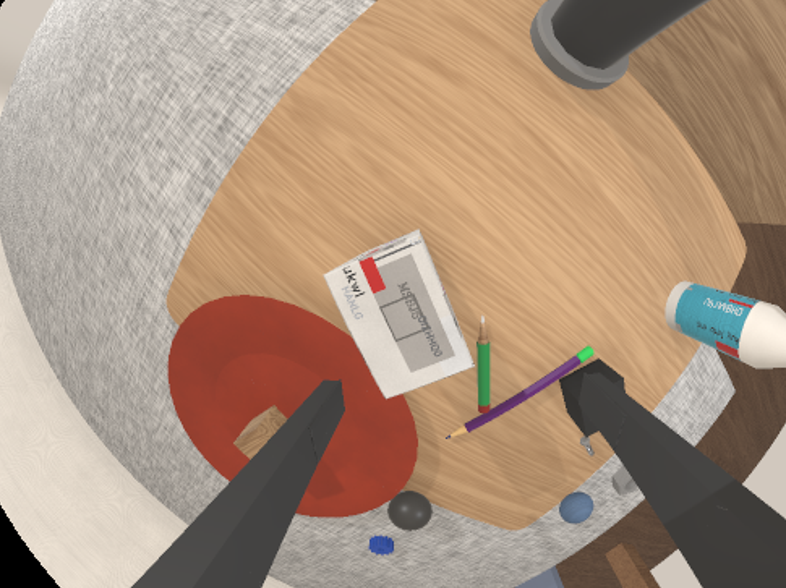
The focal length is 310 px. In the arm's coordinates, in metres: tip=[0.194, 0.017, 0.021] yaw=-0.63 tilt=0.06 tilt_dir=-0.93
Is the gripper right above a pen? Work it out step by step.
Pen: at (483, 368)
Going straight down, the gripper lands at: (458, 371)
Gap right in the image ≈ 0.031 m
Gap up in the image ≈ -0.046 m
Image right, in the arm's axes = (cos(yaw), sin(yaw)) = (cos(-0.63), sin(-0.63)) = (0.808, -0.589)
Image up, in the arm's axes = (-sin(yaw), cos(yaw)) = (0.589, 0.808)
Move = gap right × image right + gap up × image up = 0.031 × (0.808, -0.589) + (-0.046) × (0.589, 0.808) = (-0.002, -0.055) m
New position = tip + move = (0.194, 0.017) + (-0.002, -0.055) = (0.192, -0.038) m
Length of the move = √((-0.002)² + (-0.055)²) = 0.055 m
Lined up (within 0.02 m)? 0.055 ≥ 0.02, so no
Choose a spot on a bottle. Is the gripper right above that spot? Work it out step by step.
Bottle: at (743, 328)
Going straight down, the gripper lands at: (458, 371)
Gap right in the image ≈ 0.218 m
Gap up in the image ≈ -0.007 m (measured parallel to the ground, though from here the point appears above the landing spot)
Image right, in the arm's axes = (cos(yaw), sin(yaw)) = (cos(-0.63), sin(-0.63)) = (0.808, -0.589)
Image up, in the arm's axes = (-sin(yaw), cos(yaw)) = (0.589, 0.808)
Move = gap right × image right + gap up × image up = 0.218 × (0.808, -0.589) + (-0.007) × (0.589, 0.808) = (0.172, -0.134) m
New position = tip + move = (0.194, 0.017) + (0.172, -0.134) = (0.366, -0.117) m
Length of the move = √(0.172² + (-0.134)²) = 0.218 m
Lined up (within 0.02 m)? 0.218 ≥ 0.02, so no
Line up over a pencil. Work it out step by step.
Pencil: at (525, 392)
Going straight down, the gripper lands at: (458, 371)
Gap right in the image ≈ 0.068 m
Gap up in the image ≈ -0.073 m
Image right, in the arm's axes = (cos(yaw), sin(yaw)) = (cos(-0.63), sin(-0.63)) = (0.808, -0.589)
Image up, in the arm's axes = (-sin(yaw), cos(yaw)) = (0.589, 0.808)
Move = gap right × image right + gap up × image up = 0.068 × (0.808, -0.589) + (-0.073) × (0.589, 0.808) = (0.012, -0.099) m
New position = tip + move = (0.194, 0.017) + (0.012, -0.099) = (0.206, -0.082) m
Length of the move = √(0.012² + (-0.099)²) = 0.100 m
Lined up before moving (within 0.02 m)? 0.100 ≥ 0.02, so no
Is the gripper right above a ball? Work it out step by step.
Ball: at (409, 511)
Going straight down, the gripper lands at: (458, 371)
Gap right in the image ≈ -0.031 m
Gap up in the image ≈ -0.185 m
Image right, in the arm's axes = (cos(yaw), sin(yaw)) = (cos(-0.63), sin(-0.63)) = (0.808, -0.589)
Image up, in the arm's axes = (-sin(yaw), cos(yaw)) = (0.589, 0.808)
Move = gap right × image right + gap up × image up = -0.031 × (0.808, -0.589) + (-0.185) × (0.589, 0.808) = (-0.134, -0.131) m
New position = tip + move = (0.194, 0.017) + (-0.134, -0.131) = (0.060, -0.114) m
Length of the move = √((-0.134)² + (-0.131)²) = 0.187 m
Lined up (within 0.02 m)? 0.187 ≥ 0.02, so no
